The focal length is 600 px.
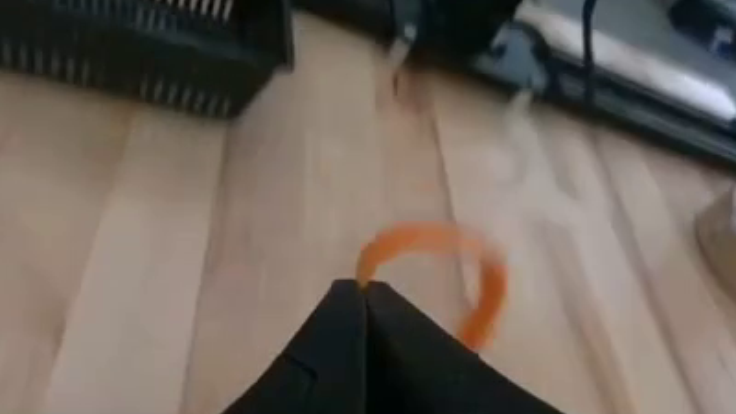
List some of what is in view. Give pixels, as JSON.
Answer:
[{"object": "orange loop band", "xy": [437, 265]}]

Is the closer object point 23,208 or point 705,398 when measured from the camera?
point 23,208

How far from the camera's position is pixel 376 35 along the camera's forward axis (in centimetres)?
43.8

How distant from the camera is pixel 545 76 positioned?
473mm

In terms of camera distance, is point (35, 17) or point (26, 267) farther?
point (35, 17)

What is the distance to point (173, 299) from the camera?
23.6cm

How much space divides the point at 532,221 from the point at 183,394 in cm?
25.0

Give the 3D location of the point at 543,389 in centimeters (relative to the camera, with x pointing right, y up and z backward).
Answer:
(8.5, -8.9, -30.1)

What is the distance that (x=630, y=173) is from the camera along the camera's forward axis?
1.602 ft

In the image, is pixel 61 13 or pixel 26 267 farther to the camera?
pixel 61 13

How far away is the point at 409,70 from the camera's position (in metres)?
0.44

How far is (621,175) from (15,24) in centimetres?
42.3

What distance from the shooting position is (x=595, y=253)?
1.303 feet

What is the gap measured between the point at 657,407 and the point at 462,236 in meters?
0.14

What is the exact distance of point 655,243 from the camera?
43.9 cm

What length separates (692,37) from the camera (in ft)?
12.81

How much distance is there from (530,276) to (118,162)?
23.2 centimetres

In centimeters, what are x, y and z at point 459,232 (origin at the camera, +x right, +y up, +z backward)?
(5.0, -1.4, -34.4)
